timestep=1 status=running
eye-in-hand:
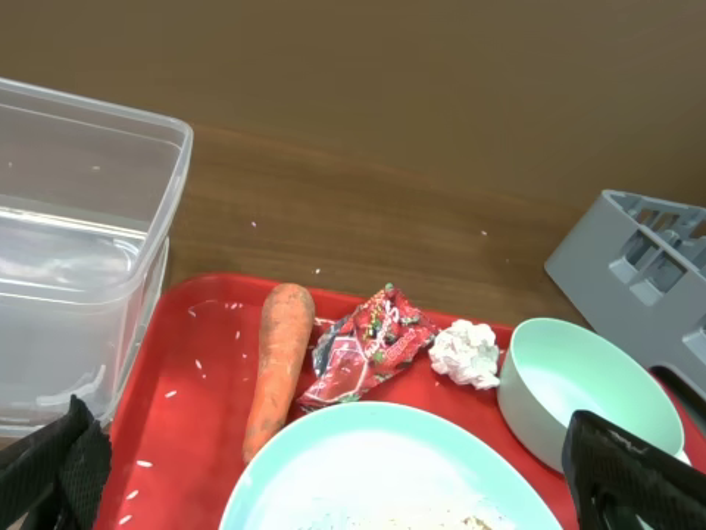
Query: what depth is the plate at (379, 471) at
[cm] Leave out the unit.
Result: 26
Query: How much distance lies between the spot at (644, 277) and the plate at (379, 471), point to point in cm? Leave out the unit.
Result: 32
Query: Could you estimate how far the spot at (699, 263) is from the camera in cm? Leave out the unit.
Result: 55
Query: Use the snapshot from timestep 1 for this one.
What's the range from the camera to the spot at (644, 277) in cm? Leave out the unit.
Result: 43
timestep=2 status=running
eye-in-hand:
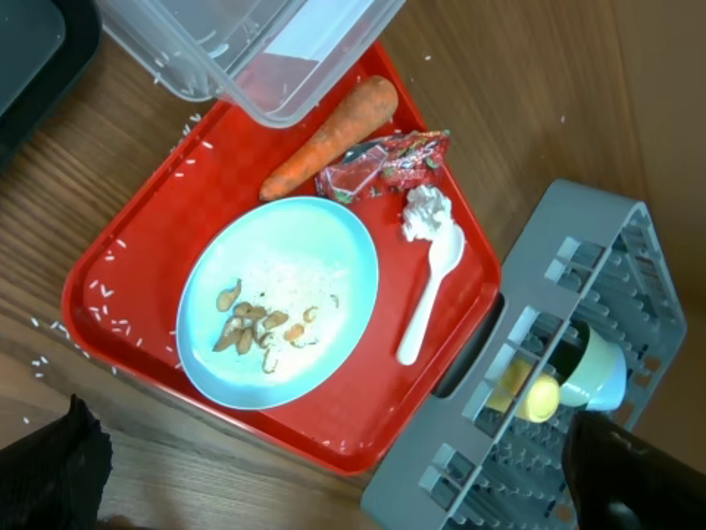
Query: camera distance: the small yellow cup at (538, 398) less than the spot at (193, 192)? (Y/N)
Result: N.
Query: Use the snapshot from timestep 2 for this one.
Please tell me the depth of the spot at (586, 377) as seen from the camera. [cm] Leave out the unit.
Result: 60
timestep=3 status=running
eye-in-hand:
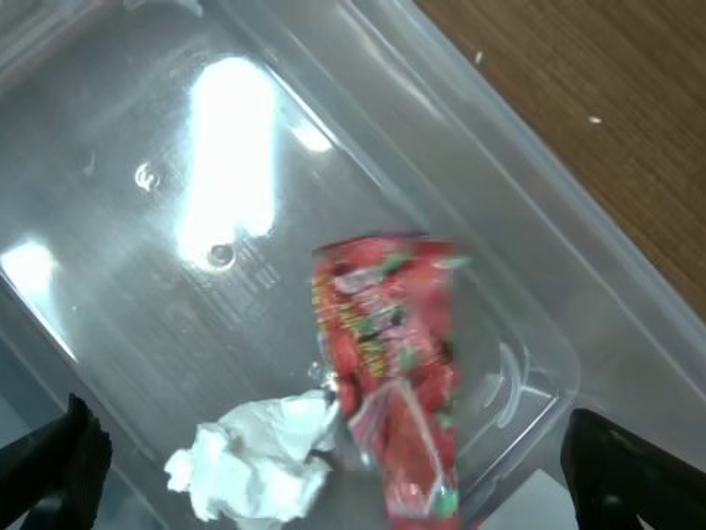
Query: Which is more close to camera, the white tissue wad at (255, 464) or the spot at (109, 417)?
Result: white tissue wad at (255, 464)
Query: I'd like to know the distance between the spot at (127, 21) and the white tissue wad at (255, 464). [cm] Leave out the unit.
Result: 22
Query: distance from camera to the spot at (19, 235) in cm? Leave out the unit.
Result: 22
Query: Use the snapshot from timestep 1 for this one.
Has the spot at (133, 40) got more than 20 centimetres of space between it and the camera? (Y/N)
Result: Y.
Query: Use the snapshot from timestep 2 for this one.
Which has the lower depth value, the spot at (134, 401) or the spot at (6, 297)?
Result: spot at (6, 297)
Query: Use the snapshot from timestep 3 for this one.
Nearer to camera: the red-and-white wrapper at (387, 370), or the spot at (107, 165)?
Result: red-and-white wrapper at (387, 370)
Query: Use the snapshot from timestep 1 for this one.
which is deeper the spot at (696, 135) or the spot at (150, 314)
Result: spot at (696, 135)
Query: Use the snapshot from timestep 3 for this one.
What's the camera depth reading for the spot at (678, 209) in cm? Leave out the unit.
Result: 25
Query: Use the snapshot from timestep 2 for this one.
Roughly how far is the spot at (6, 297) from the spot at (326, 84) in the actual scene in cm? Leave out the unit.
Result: 22
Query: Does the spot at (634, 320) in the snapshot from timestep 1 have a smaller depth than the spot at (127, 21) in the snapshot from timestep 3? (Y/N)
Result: N.
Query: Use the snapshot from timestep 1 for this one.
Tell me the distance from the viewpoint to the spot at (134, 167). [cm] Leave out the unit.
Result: 33
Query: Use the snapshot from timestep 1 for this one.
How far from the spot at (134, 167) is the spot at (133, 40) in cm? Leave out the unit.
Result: 26
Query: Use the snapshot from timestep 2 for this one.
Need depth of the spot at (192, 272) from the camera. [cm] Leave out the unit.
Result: 33
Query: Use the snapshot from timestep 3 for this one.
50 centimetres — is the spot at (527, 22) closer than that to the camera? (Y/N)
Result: Y.
